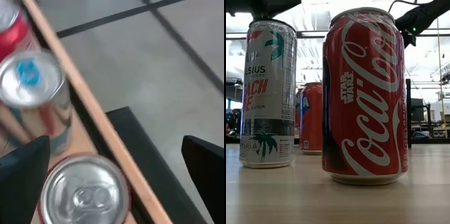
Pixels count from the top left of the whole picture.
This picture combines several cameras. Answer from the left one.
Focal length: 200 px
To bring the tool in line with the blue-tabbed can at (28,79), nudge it left.
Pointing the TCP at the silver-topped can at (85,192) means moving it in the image down.
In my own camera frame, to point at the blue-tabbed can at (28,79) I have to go up.
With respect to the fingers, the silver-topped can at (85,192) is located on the left.
